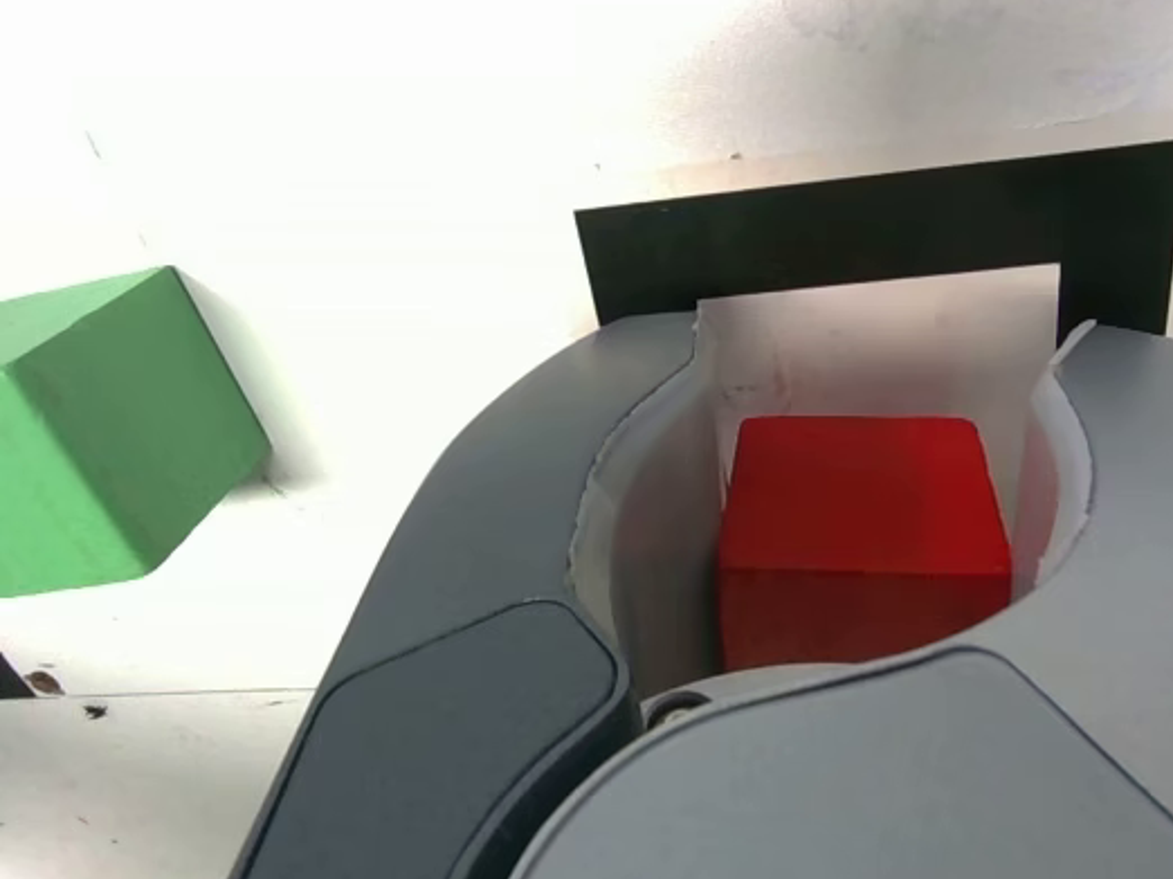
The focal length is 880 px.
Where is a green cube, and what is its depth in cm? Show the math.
Location: (126, 421)
Edge pixels: (100, 282), (142, 573)
Span in the image = sqrt((142 - 100)^2 + (573 - 282)^2) = 294 px
Actual span ≈ 5.1 cm
Depth = focal length * actual span / span in the image = 880 * 5.1 / 294 = 15.3 cm
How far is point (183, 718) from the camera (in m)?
0.223
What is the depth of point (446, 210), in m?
0.148
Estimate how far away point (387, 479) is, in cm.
17.8
